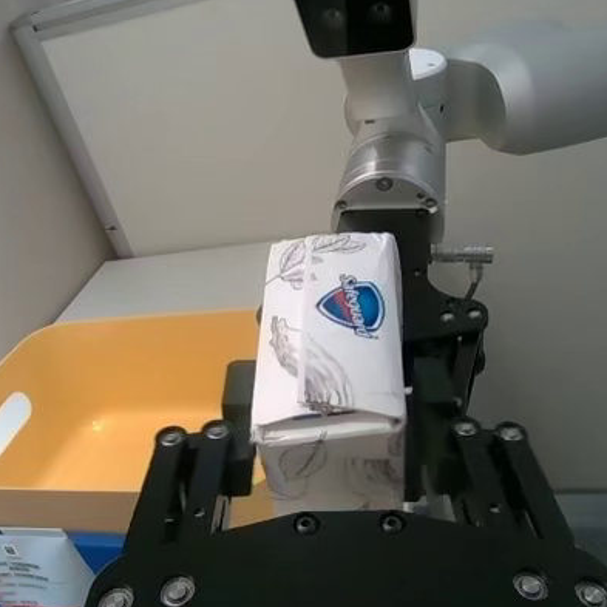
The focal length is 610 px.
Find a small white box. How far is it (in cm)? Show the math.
Location: (331, 379)
Opposite edges: (257, 376), (401, 370)
Span in pixels = √((401 − 257)² + (376 − 370)²) = 144 px
Real span ≈ 3.8 cm
Distance from the camera = focal length × real span / span in pixels = 610 × 3.8 / 144 = 16.1 cm
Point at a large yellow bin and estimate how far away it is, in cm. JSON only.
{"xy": [76, 402], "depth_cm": 55.6}
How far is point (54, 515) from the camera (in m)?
0.40
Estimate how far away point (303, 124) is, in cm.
75.9
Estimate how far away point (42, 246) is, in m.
0.79
